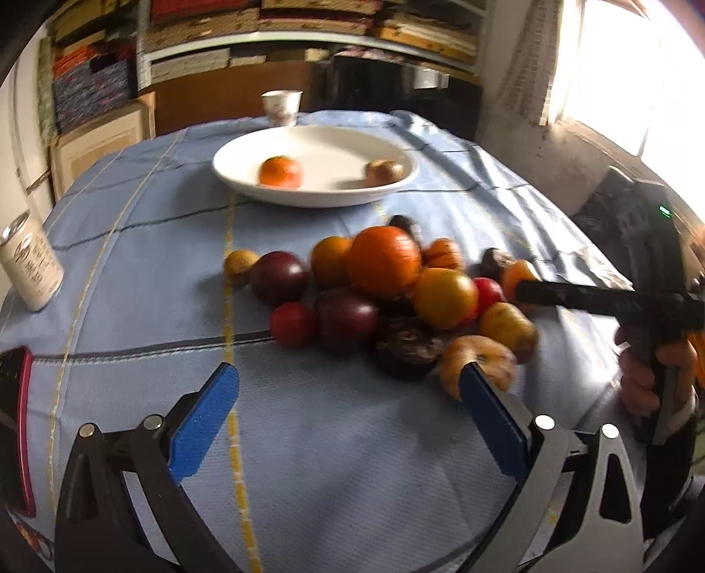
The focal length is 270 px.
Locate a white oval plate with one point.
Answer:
[317,194]

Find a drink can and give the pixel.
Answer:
(31, 265)

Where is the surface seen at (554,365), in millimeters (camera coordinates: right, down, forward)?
(164, 60, 164)

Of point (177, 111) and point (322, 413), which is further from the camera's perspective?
point (177, 111)

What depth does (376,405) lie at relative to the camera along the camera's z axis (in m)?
0.144

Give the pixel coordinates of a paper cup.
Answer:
(282, 108)

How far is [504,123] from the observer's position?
4.031ft

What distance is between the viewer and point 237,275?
0.600 feet

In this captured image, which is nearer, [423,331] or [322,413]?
[322,413]

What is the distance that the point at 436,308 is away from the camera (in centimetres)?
14.9

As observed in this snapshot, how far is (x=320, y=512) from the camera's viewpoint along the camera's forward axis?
9.6cm

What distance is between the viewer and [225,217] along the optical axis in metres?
0.252

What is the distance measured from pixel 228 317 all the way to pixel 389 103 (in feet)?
4.654

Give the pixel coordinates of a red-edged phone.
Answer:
(16, 432)

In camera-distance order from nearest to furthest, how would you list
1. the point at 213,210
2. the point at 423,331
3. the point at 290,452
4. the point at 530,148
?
the point at 290,452 < the point at 423,331 < the point at 213,210 < the point at 530,148

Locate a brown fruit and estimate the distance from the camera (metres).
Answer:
[384,172], 0.283 metres

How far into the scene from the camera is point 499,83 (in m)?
1.097

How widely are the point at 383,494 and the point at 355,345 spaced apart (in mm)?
85

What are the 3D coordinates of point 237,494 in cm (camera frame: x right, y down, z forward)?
(-5.5, 10.1, 9.8)

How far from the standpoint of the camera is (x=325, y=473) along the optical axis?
113mm

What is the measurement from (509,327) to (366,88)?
1.372m

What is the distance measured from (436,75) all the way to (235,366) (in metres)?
1.652
